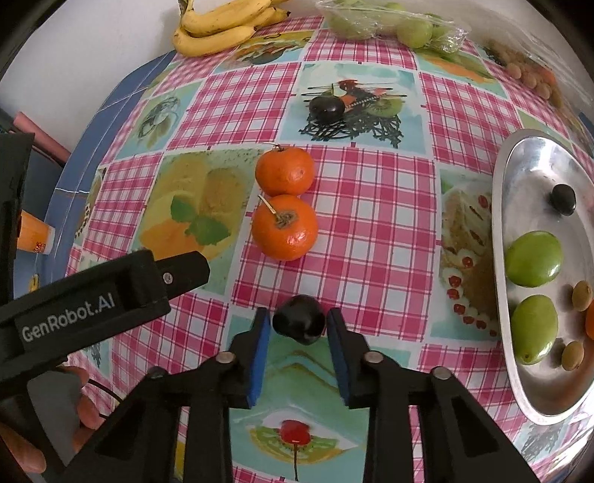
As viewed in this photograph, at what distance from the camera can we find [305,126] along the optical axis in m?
0.167

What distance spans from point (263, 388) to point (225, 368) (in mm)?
68

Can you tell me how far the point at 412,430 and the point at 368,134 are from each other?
206 millimetres

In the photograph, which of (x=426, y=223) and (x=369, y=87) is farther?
(x=369, y=87)

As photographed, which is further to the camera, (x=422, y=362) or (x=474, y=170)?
(x=474, y=170)

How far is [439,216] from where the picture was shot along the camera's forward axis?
127 mm

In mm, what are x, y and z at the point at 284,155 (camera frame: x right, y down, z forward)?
(-7, -50, 128)

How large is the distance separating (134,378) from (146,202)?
0.534 feet

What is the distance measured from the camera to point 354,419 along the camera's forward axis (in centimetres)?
10.3

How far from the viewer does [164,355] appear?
0.451 ft

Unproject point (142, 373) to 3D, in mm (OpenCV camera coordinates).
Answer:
(-130, 108, 136)

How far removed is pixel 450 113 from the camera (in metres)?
0.145

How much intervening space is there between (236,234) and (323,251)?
2.35 inches

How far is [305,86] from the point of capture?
0.182 m

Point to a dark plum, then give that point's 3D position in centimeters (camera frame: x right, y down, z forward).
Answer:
[299, 324], at (0.1, 4.0, 10.8)

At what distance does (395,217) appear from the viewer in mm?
133

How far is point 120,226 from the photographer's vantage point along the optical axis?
186mm

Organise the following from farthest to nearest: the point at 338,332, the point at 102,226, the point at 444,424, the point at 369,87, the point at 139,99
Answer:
the point at 139,99, the point at 102,226, the point at 369,87, the point at 338,332, the point at 444,424
